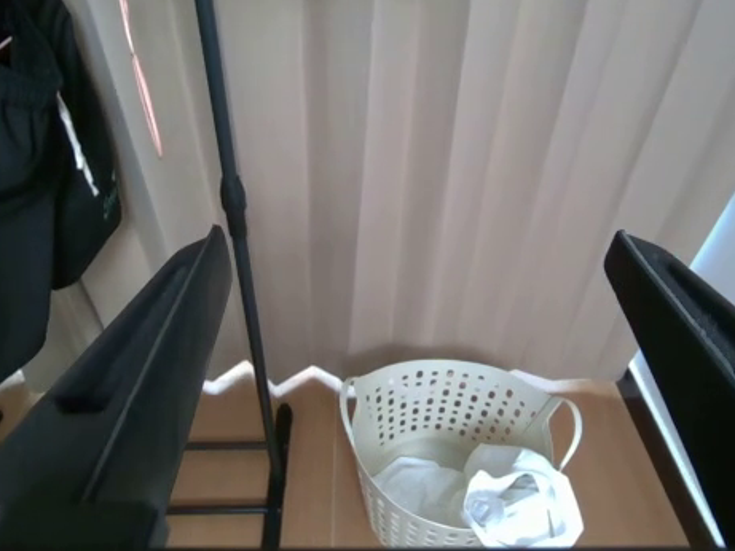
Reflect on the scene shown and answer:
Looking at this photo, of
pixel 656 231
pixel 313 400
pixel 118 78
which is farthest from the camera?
pixel 313 400

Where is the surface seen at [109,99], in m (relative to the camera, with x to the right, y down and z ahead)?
(-0.451, -0.308, 0.906)

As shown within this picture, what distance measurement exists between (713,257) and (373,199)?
0.772m

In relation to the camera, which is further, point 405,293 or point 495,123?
point 405,293

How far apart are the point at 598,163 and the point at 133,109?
0.866 meters

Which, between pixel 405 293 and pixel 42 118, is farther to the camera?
pixel 405 293

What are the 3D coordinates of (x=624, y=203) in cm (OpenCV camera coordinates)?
(53.1, -14.9, 104.2)

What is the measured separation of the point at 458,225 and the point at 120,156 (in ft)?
2.230

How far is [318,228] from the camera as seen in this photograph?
1.090m

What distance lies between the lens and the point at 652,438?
130.5 cm

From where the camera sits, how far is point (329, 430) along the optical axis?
1337 mm

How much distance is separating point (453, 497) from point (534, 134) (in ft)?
2.600

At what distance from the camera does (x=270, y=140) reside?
0.953 m

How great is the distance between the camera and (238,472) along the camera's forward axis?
1.242m

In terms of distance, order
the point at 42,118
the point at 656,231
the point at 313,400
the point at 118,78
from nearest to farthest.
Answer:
the point at 42,118 → the point at 118,78 → the point at 656,231 → the point at 313,400

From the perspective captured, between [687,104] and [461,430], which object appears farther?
[461,430]

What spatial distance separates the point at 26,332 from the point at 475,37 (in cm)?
81.1

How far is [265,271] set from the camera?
1.165 metres

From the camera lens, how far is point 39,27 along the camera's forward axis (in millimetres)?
702

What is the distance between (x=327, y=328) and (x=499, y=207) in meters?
0.522

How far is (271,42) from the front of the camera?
0.832 m

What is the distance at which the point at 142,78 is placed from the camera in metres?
0.873

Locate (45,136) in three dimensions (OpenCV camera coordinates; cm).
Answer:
(-42.3, -18.4, 68.2)
